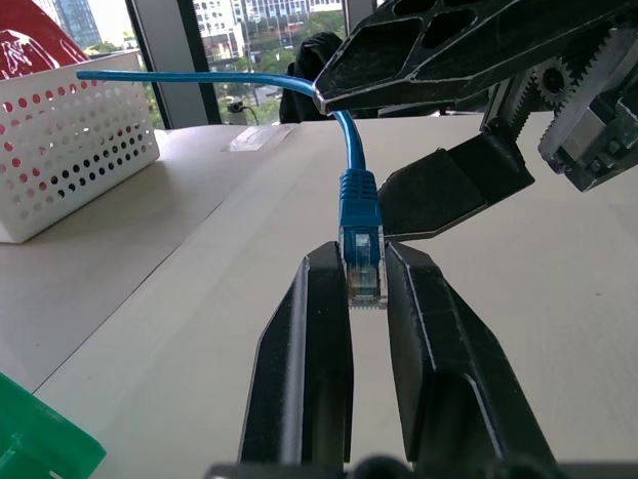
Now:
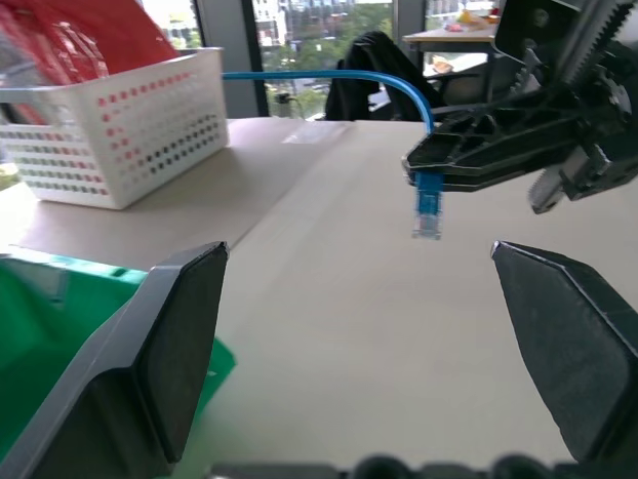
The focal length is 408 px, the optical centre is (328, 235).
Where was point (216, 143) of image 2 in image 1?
[143, 157]
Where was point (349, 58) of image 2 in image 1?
[299, 61]
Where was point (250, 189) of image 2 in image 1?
[176, 206]
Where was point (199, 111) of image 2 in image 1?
[117, 121]
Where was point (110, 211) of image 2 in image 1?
[5, 246]
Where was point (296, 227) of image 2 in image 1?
[222, 247]
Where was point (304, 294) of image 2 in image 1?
[219, 333]
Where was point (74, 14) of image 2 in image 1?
out of view
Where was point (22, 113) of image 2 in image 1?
out of view
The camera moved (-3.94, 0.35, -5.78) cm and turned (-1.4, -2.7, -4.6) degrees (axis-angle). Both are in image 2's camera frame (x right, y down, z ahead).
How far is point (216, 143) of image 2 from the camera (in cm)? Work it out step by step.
Same point in image 1: (143, 157)
Lens distortion: small
Without the rotation = (143, 157) rotated by (1.4, 2.7, 4.6) degrees = (172, 135)
Disparity in x = 172 - 216 = -44 px
Pixels from centre = 172 - 328 = -156 px
Depth = (focal length · move right - pixels from centre · move ahead) / disparity = (408 · (-3.94) - (-156) · (-5.78)) / (-44) = (-1607.52 - 901.68) / (-44) = -2509.2 / (-44) = 57.0 cm
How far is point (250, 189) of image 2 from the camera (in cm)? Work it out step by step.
Same point in image 1: (176, 206)
Lens distortion: small
Without the rotation = (176, 206) rotated by (1.4, 2.7, 4.6) degrees = (200, 185)
Disparity in x = 200 - 250 = -50 px
Pixels from centre = 200 - 328 = -128 px
Depth = (focal length · move right - pixels from centre · move ahead) / disparity = (408 · (-3.94) - (-128) · (-5.78)) / (-50) = (-1607.52 - 739.84) / (-50) = -2347.36 / (-50) = 46.9 cm
